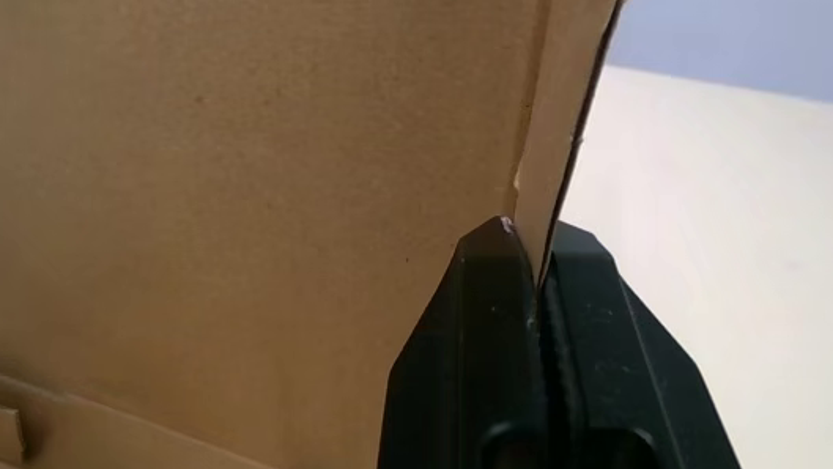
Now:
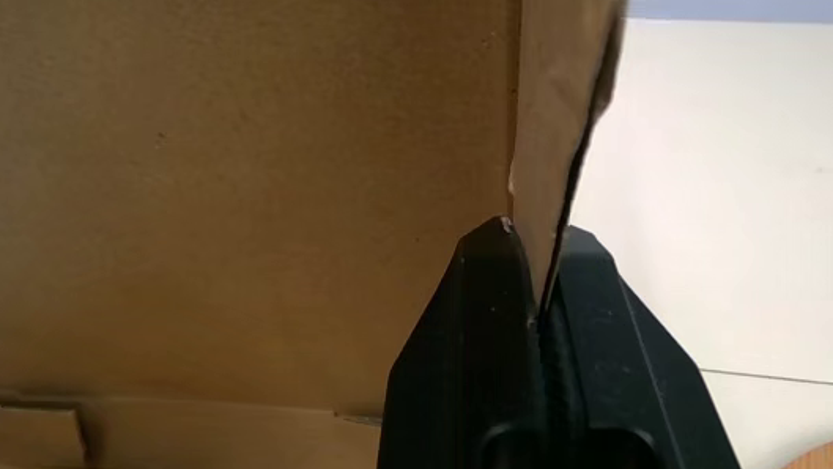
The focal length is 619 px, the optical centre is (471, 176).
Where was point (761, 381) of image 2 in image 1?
out of view
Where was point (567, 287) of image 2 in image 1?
on the gripper
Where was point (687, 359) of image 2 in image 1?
on the gripper
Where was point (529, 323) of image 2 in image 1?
on the gripper
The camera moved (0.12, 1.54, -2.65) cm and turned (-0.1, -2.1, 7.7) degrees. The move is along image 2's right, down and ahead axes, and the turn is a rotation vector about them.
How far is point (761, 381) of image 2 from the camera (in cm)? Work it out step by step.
In image 1: out of view, so can't triangulate
Depth ≈ 26.0 cm
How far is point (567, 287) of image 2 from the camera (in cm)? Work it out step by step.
In image 1: it moves with the camera, so can't triangulate
Depth ≈ 7.0 cm
